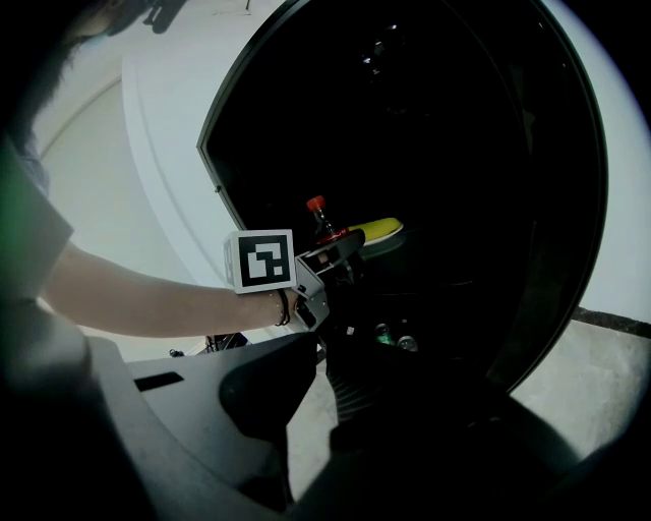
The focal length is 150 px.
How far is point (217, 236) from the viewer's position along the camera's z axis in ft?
1.85

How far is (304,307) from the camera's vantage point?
0.20 meters

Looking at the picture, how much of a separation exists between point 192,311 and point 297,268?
0.11m

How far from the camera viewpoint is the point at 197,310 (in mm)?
112

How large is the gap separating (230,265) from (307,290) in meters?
0.09

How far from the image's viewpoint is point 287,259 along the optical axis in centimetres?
16.3

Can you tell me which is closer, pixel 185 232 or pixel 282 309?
pixel 282 309

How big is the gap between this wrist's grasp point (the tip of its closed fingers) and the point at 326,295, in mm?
112

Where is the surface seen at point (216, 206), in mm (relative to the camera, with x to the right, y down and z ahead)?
(-456, -222, 545)

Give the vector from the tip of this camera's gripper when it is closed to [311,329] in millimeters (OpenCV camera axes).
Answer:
(-12, 45, 97)

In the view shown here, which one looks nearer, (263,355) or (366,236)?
(263,355)

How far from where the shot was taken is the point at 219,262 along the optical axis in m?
0.58

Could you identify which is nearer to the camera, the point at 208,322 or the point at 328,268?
the point at 208,322

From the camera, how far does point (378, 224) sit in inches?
15.48

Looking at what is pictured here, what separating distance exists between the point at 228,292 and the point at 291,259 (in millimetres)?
75

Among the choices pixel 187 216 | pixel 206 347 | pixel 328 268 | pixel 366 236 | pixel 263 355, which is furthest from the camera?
pixel 206 347

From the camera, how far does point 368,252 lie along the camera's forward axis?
40.8 cm

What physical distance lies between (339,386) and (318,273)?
5.17 inches

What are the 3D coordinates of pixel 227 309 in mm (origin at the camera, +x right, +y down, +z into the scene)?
(-97, 50, 133)

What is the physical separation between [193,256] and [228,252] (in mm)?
586

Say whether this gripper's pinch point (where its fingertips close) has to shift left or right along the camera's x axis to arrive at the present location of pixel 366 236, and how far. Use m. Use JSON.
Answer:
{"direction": "right", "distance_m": 0.118}

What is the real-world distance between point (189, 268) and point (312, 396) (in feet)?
2.98

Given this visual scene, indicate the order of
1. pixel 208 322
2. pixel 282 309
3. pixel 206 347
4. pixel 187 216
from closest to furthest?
pixel 208 322
pixel 282 309
pixel 187 216
pixel 206 347

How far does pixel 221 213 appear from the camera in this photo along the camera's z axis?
0.56 metres

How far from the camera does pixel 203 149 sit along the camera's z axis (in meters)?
0.20

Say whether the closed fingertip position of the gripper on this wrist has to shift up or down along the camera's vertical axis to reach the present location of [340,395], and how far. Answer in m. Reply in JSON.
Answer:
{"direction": "down", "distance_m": 0.041}

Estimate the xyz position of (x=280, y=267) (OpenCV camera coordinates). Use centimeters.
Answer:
(-4.8, 0.8, 15.9)
